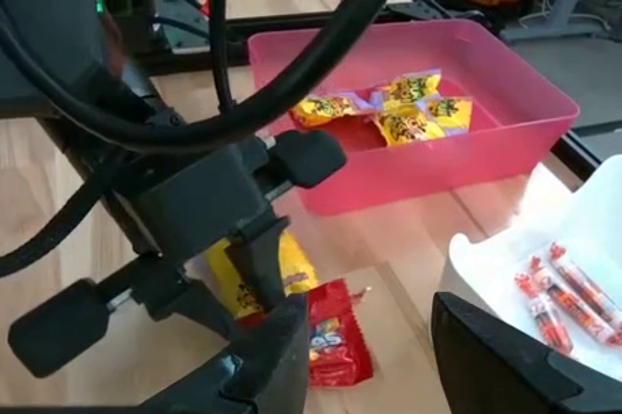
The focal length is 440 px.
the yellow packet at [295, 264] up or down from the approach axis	down
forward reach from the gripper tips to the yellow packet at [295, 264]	0.19 meters
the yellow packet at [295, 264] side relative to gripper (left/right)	left
